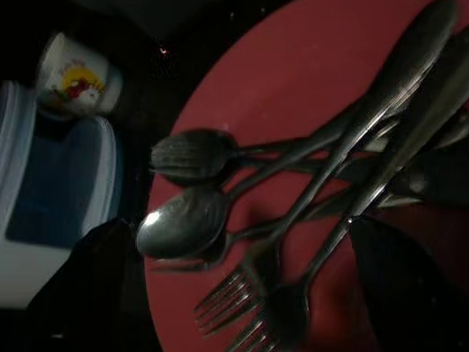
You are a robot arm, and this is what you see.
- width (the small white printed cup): 11.0 cm
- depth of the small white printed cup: 41.3 cm
